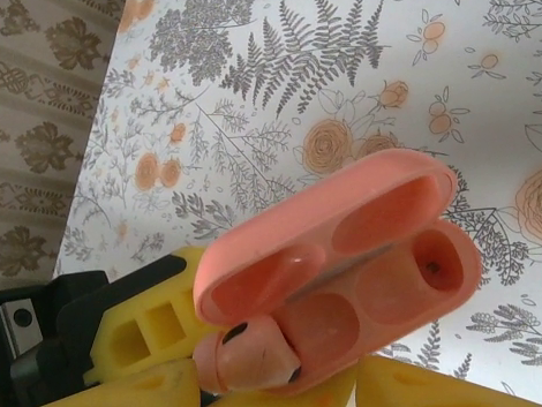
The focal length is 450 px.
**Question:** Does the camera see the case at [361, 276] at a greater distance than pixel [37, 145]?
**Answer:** no

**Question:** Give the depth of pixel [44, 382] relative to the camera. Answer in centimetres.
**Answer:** 11.7

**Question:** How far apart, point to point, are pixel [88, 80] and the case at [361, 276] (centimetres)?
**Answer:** 60.8

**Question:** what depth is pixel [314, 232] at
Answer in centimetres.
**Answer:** 8.7

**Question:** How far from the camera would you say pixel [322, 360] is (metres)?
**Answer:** 0.099

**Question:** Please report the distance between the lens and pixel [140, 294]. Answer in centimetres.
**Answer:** 11.7

